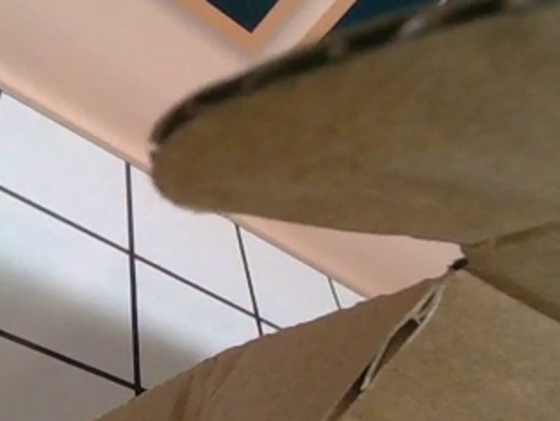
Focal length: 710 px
Operator: Which one is less deep in the scene, the spot at pixel [182, 311] or the spot at pixel [396, 284]?
Robot: spot at pixel [182, 311]
Operator: distance from the spot at pixel [220, 9] to the spot at pixel [259, 288] in inches? Round it. Just the number.
Robot: 7
Operator: Does the camera see the spot at pixel [77, 239] from a shorter distance than the spot at pixel [20, 379]?
Robot: no
Operator: Roughly how far is the spot at pixel [20, 379] from the spot at pixel [9, 134] in the actual scene in inches? Round it. Just the number.
Robot: 7
Operator: The spot at pixel [9, 134] — depth in inches? Round it. Just the number.
Robot: 16
Operator: For this image, determine the depth of the spot at pixel [220, 9]. I need it in inches. Round it. Just the number.
Robot: 19
